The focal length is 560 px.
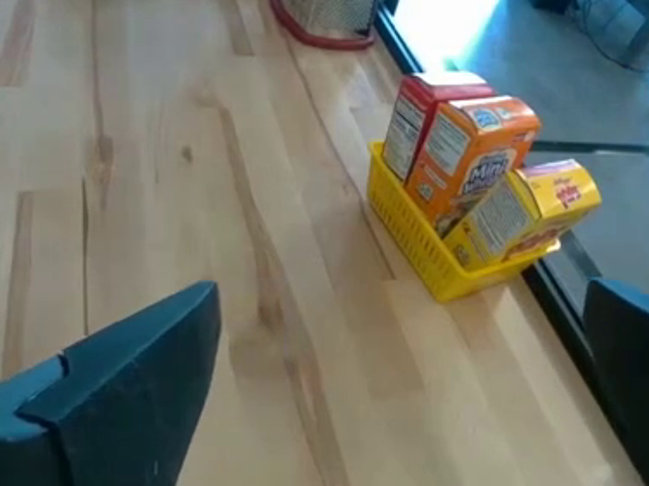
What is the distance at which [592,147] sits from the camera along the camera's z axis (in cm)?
234.6

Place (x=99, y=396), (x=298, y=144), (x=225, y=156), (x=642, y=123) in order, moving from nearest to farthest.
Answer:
(x=99, y=396) < (x=225, y=156) < (x=298, y=144) < (x=642, y=123)

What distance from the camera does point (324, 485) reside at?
0.344 m

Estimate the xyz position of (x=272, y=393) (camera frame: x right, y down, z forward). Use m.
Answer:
(-0.033, 0.097, 0.375)

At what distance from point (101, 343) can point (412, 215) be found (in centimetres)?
38.7

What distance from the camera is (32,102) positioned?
495 millimetres

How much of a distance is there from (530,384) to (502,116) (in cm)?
20.5

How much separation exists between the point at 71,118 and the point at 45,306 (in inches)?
7.62

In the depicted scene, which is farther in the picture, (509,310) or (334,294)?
(509,310)

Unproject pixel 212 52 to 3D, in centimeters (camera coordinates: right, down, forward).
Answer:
(-12.1, -20.7, 61.2)

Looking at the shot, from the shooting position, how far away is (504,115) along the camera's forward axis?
40.3cm

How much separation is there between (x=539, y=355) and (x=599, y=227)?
1.765m

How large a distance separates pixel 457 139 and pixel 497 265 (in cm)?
10.4

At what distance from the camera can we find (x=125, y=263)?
412 millimetres

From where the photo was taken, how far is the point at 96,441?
6.8 cm

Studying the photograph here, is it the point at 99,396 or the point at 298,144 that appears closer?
the point at 99,396

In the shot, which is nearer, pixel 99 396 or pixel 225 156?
pixel 99 396

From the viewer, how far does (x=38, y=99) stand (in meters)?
0.498

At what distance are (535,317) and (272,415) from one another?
243mm

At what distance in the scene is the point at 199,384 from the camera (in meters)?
0.098

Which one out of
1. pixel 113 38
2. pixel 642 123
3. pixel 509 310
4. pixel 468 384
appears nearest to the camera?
pixel 468 384

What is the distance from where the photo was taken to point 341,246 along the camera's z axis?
0.474 metres

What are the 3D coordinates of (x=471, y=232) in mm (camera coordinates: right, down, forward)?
(112, -8, 423)
